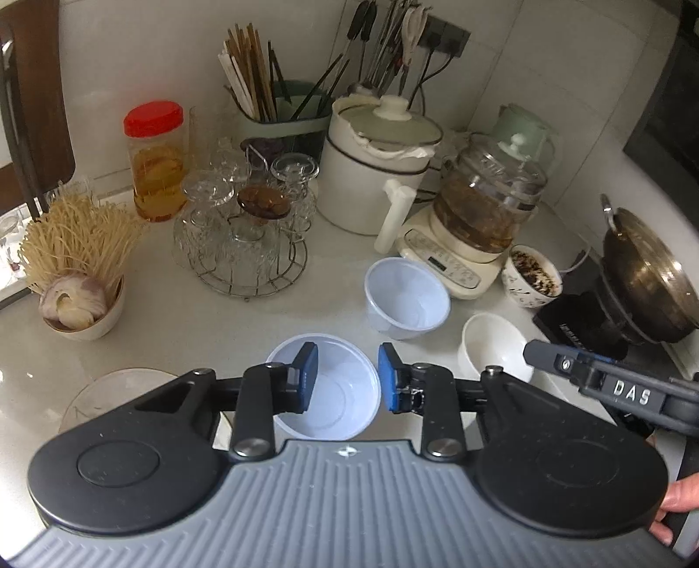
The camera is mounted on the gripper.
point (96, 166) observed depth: 0.392 m
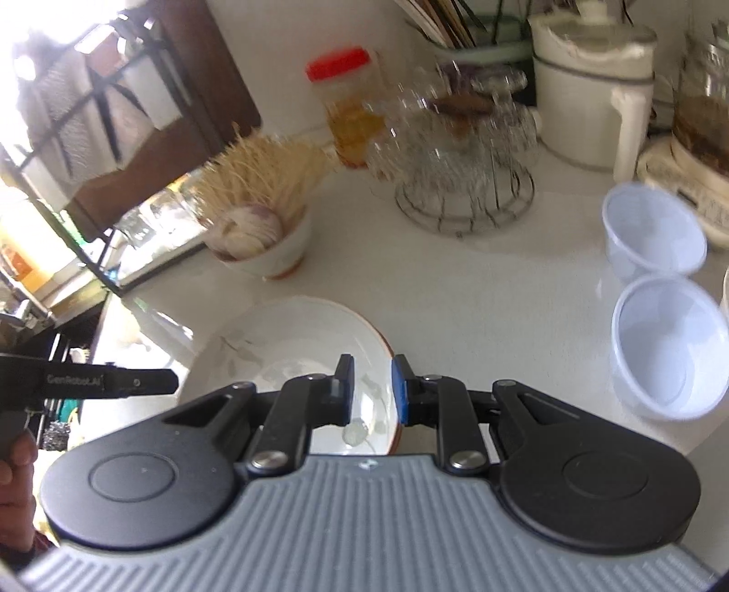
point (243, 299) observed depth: 0.369 m
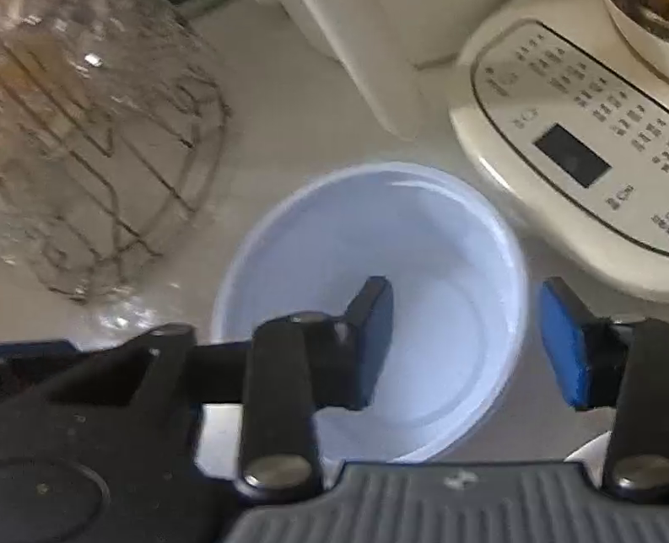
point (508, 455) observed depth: 0.218 m
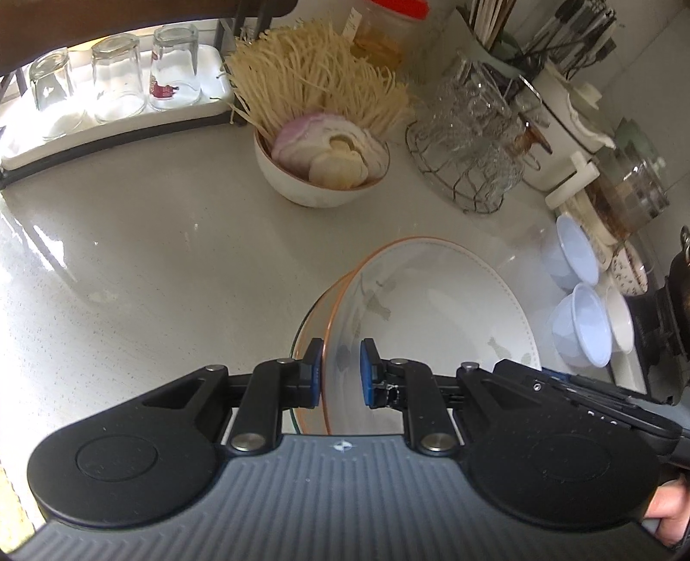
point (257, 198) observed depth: 0.279 m
